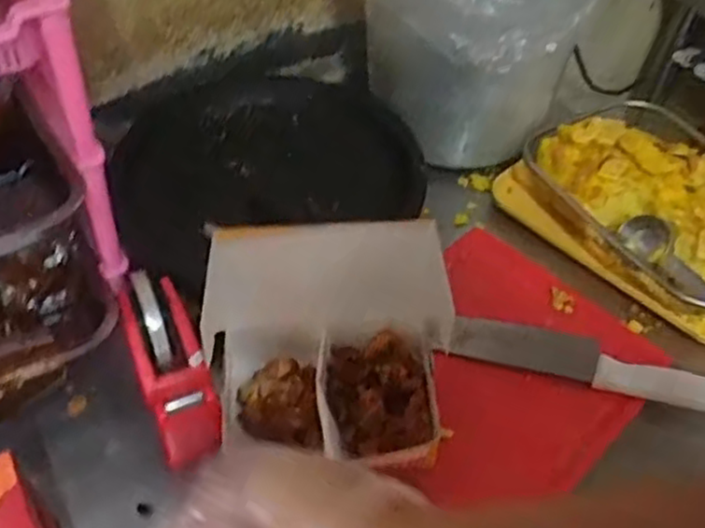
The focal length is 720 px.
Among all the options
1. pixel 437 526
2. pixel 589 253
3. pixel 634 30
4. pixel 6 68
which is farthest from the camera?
pixel 634 30

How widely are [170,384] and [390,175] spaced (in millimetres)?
325

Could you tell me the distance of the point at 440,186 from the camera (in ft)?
2.787

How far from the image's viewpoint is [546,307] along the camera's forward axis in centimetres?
72.2

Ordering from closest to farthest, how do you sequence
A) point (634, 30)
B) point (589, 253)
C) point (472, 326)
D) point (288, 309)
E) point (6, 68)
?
point (6, 68) < point (288, 309) < point (472, 326) < point (589, 253) < point (634, 30)

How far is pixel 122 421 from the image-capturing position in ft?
2.306

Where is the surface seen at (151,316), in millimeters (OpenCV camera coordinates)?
(-174, 46, 619)

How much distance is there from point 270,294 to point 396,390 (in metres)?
0.134

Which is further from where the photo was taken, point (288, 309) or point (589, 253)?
point (589, 253)

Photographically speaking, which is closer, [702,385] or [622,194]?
[702,385]

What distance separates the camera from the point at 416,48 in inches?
28.91

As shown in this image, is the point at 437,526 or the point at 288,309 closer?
the point at 437,526

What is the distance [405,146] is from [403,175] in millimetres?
39

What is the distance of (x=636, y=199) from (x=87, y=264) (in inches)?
22.77

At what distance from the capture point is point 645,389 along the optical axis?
65.8 centimetres

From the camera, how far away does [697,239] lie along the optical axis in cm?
74.9

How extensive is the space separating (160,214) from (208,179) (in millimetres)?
70

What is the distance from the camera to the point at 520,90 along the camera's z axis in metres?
0.722

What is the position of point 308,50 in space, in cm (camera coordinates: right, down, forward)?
(-5.7, -27.6, 92.7)

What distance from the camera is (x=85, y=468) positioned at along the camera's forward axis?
0.703 meters

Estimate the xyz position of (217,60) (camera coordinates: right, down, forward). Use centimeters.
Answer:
(-16.0, -24.1, 84.3)

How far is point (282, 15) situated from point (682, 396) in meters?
0.592

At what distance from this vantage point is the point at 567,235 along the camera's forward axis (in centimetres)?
78.6
